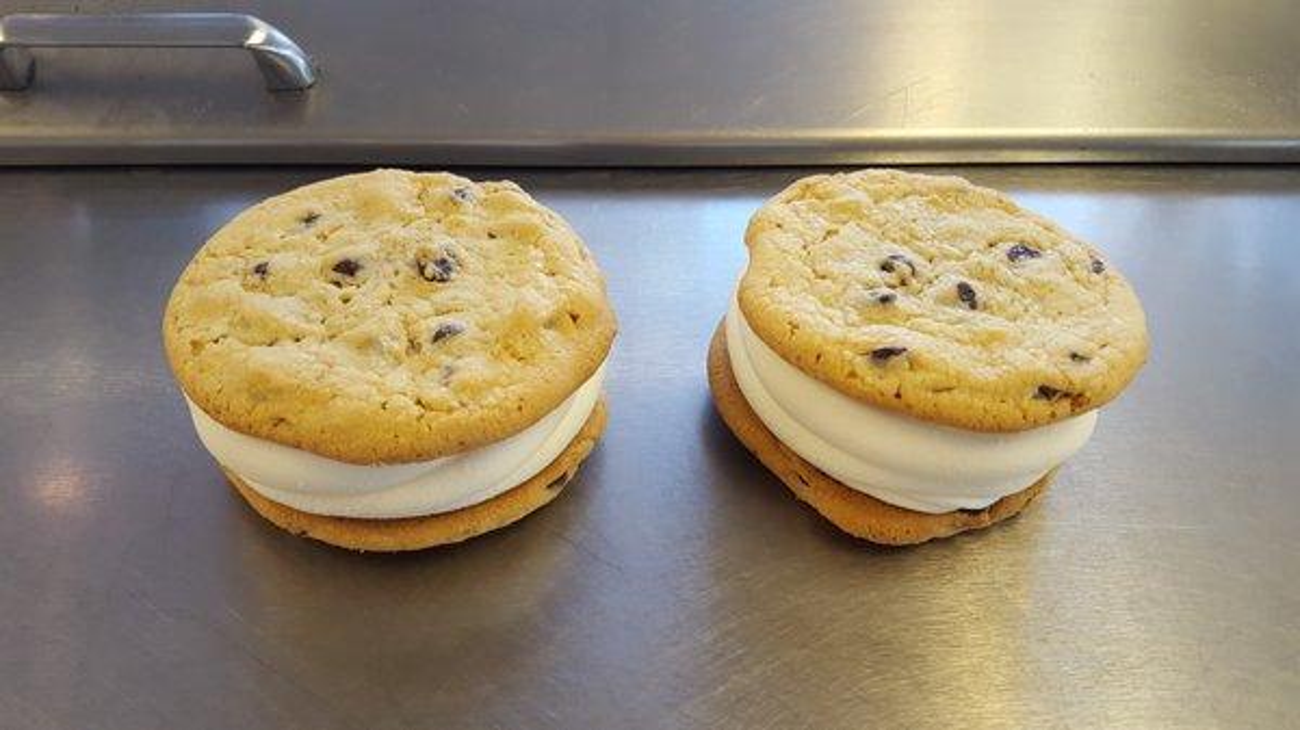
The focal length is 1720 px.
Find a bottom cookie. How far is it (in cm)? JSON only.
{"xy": [440, 520], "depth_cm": 37.9}
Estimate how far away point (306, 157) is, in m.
0.493
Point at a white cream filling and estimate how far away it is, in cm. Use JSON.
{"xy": [399, 477], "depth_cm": 36.4}
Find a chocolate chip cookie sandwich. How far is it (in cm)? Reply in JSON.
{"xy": [393, 356], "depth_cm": 36.4}
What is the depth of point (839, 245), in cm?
39.6
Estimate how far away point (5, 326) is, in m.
0.439
